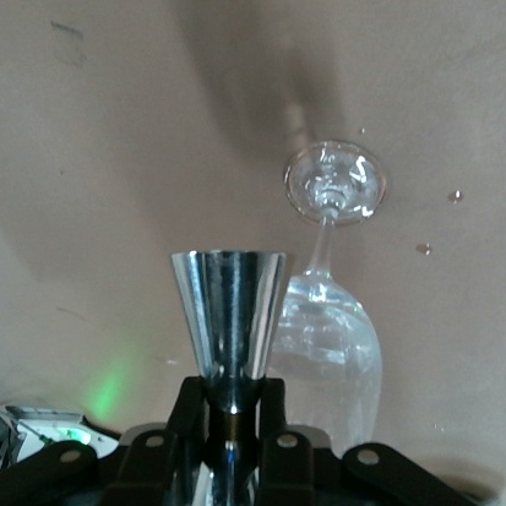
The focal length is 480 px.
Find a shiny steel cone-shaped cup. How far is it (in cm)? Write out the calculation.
Position in the image: (232, 289)
Endpoints: (229, 251), (229, 413)
Span in pixels = 413 - 251 = 162 px
Actual span ≈ 4.9 cm
Depth = focal length · actual span / span in pixels = 480 · 4.9 / 162 = 14.5 cm
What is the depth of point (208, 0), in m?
0.25
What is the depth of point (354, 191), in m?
0.32
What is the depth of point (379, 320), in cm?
41.7
